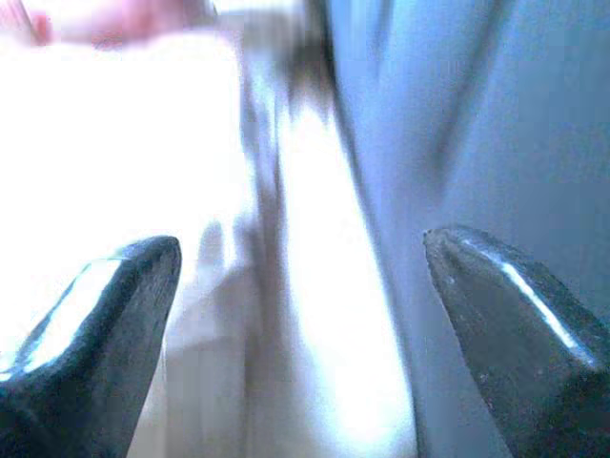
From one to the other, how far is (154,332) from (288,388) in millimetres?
316

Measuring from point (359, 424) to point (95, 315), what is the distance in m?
0.359

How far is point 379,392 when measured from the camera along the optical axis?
38.0 cm

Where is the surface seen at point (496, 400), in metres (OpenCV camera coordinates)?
(0.038, 0.036, 0.075)

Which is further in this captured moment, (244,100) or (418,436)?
(244,100)

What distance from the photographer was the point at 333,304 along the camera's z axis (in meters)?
0.440

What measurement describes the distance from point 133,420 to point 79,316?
0.028 metres

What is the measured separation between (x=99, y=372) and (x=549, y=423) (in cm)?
7.4

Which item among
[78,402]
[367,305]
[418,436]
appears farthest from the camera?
[367,305]

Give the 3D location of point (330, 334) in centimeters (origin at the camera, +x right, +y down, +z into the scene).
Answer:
(2.6, 12.2, 41.4)

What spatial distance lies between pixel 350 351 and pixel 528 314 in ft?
1.183

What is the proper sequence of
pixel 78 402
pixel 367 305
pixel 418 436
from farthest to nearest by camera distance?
pixel 367 305 → pixel 418 436 → pixel 78 402

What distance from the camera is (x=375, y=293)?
0.461 metres

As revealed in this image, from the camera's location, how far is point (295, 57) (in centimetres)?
84.4

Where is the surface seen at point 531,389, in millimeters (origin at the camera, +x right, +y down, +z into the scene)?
(39, 29, 65)

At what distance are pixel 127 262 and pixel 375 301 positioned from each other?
1.334ft

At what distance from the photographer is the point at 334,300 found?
44.6 centimetres

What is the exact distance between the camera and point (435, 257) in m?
0.099

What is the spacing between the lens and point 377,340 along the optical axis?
1.372ft

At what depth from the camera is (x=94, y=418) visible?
62mm

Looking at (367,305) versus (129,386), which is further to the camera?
(367,305)

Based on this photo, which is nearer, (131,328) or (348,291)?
(131,328)

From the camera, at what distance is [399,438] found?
1.180 feet
